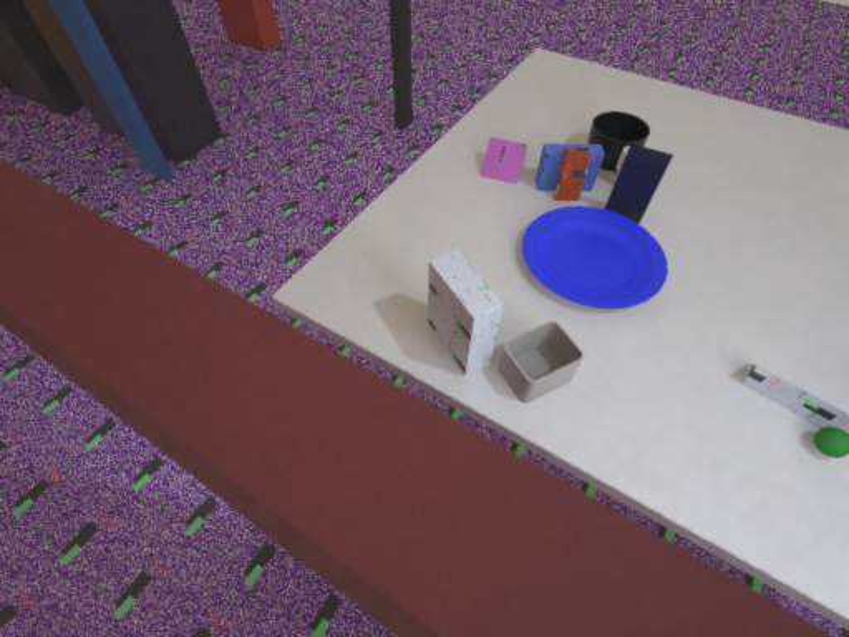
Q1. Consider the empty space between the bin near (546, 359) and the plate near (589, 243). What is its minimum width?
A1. About 0.088 m

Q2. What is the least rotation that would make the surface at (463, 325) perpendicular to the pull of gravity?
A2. About 90 deg

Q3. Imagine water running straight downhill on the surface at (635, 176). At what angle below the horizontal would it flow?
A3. About 90 deg

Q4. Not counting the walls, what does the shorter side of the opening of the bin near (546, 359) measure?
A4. About 0.069 m

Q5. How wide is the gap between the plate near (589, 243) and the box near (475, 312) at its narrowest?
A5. About 0.158 m

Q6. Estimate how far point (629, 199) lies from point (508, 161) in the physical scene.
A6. About 0.258 m

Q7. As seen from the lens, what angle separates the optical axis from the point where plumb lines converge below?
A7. About 37 deg

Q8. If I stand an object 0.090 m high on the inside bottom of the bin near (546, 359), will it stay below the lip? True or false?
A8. False

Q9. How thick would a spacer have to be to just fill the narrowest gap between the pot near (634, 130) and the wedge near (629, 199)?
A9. About 0.110 m

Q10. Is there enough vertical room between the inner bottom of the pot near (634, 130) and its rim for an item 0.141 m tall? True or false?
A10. False

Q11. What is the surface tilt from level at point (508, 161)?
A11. About 38 deg

